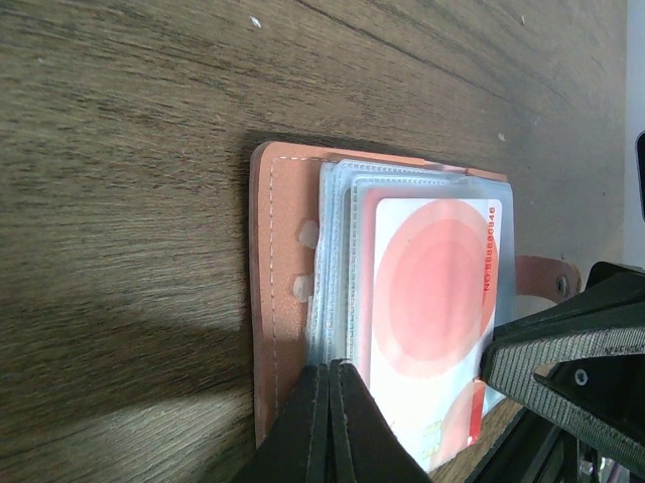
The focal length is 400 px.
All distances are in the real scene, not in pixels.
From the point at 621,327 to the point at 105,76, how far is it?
15.0 cm

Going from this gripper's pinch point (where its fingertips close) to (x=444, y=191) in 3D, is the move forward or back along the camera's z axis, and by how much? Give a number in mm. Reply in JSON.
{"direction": "forward", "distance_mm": 18}

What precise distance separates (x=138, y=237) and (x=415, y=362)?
80 mm

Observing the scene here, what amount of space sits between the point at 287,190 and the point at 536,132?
0.216m

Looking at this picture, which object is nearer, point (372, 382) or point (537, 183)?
point (372, 382)

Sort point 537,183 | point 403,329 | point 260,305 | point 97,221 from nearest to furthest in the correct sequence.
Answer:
point 97,221 < point 260,305 < point 403,329 < point 537,183

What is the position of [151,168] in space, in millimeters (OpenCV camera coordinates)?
(-32, -14, 71)

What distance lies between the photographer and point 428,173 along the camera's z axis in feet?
0.371

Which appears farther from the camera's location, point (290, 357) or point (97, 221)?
point (290, 357)

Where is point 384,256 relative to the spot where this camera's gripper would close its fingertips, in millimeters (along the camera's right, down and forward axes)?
(14, -32, 4)

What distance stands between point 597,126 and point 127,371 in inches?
18.37

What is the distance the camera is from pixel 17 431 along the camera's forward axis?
0.190ft

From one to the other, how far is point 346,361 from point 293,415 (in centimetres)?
2.6

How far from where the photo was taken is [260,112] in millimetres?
89

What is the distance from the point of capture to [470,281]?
12.4cm

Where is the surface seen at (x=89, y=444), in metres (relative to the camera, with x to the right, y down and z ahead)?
(-0.039, 0.033, 0.065)

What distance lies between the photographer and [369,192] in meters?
0.094

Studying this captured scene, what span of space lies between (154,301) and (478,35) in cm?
17.8

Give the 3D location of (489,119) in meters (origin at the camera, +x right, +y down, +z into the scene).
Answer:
(0.077, -0.060, 0.187)

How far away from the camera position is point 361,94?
11.5cm

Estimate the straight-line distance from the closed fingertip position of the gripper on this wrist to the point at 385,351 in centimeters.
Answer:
1.8

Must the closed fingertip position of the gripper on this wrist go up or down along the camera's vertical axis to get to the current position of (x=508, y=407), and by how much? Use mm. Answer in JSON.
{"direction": "down", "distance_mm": 55}

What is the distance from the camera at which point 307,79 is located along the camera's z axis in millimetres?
100

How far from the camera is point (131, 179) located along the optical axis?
6.9 centimetres

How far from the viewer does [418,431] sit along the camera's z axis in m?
0.116

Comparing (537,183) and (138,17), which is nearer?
(138,17)

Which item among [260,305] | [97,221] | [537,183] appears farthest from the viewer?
[537,183]
